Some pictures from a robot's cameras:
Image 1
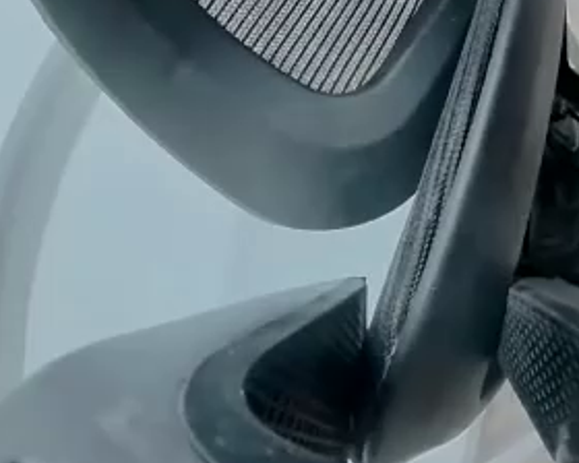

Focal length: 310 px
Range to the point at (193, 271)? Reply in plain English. The point at (193, 271) appears at a camera distance of 1155 millimeters.
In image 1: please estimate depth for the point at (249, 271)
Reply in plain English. The distance between the lens and the point at (249, 271) is 965 millimeters.
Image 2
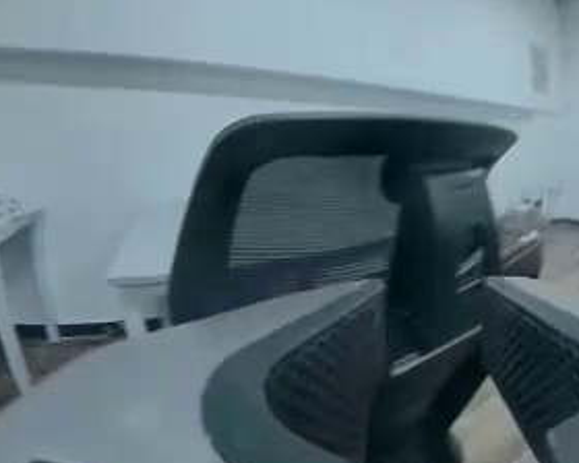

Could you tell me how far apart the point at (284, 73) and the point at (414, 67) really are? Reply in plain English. Between the point at (284, 73) and the point at (414, 67), the distance is 967 millimeters.
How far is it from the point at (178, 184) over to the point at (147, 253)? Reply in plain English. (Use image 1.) distance from the point at (178, 184) to the point at (147, 253) is roughly 235 millimeters
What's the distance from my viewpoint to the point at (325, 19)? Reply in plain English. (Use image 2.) The point at (325, 19) has a depth from the camera of 1635 millimeters.
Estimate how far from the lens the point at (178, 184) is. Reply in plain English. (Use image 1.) From where the picture was taken, the point at (178, 184) is about 1103 millimeters away.
